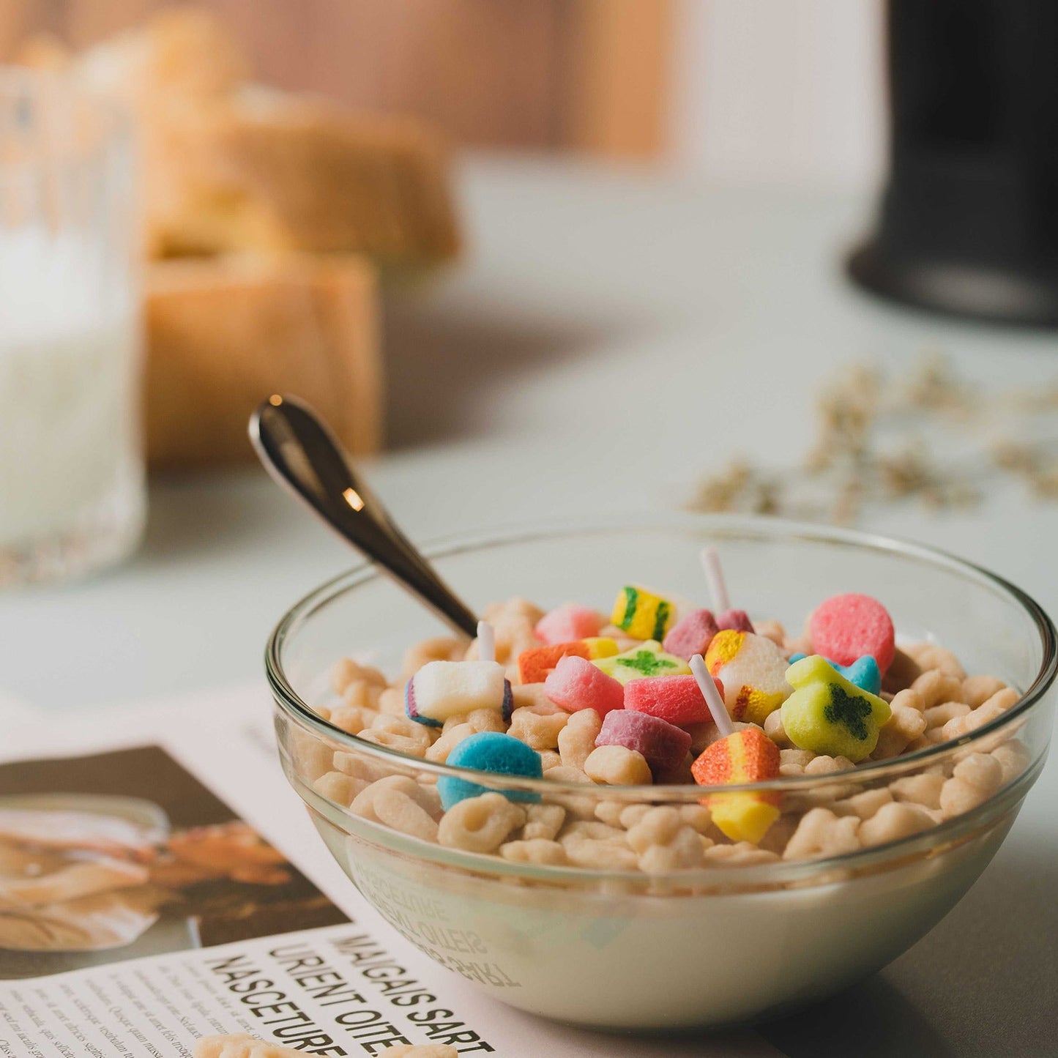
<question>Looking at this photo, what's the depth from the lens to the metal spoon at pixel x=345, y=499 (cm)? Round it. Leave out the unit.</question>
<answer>46</answer>
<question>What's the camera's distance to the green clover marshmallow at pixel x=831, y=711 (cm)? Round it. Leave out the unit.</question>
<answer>36</answer>
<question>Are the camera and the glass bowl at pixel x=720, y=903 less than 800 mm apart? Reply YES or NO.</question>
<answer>YES</answer>
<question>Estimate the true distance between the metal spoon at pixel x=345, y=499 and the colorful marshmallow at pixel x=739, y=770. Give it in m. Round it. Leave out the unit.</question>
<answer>0.14</answer>
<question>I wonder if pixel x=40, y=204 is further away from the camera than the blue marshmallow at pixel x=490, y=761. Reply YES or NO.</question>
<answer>YES</answer>
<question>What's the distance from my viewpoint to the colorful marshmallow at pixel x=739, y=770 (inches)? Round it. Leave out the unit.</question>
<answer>14</answer>
